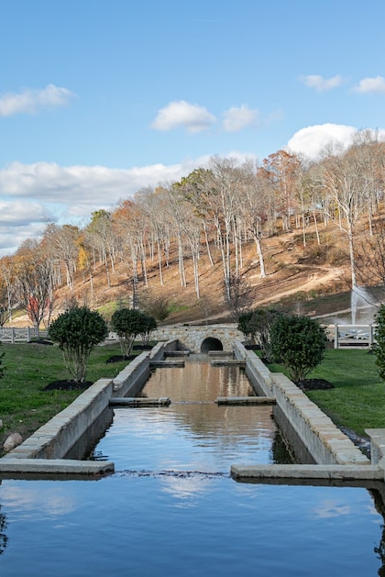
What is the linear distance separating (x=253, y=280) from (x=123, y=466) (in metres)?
52.9

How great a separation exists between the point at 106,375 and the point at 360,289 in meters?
30.2

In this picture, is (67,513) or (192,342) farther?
(192,342)

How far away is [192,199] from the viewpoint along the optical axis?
75056 millimetres

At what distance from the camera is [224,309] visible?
54767 mm

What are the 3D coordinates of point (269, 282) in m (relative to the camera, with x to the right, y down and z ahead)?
(6.69, -0.57, 58.93)

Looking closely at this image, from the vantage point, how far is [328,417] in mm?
9816

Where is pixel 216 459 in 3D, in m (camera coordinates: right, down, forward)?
(0.31, 2.16, 8.77)

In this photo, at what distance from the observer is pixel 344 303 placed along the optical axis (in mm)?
49195

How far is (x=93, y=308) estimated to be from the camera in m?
68.2

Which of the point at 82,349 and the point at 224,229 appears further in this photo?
the point at 224,229

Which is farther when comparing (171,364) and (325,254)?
(325,254)

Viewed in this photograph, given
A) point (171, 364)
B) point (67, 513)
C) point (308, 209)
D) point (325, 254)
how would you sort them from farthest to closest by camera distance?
point (308, 209) → point (325, 254) → point (171, 364) → point (67, 513)

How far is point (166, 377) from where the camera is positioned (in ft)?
69.2

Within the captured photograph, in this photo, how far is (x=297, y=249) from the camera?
68.4 metres

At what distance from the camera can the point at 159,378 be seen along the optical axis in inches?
821

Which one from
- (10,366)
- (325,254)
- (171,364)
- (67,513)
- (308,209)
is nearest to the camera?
(67,513)

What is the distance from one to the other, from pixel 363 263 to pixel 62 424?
44526mm

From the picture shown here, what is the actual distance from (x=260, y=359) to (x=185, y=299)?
3999 cm

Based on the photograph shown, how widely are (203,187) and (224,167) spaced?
1096cm

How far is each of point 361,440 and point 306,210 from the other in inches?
2799

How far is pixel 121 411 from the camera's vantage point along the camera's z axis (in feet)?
44.3

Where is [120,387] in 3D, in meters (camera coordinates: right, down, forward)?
(-1.60, 2.20, 15.27)
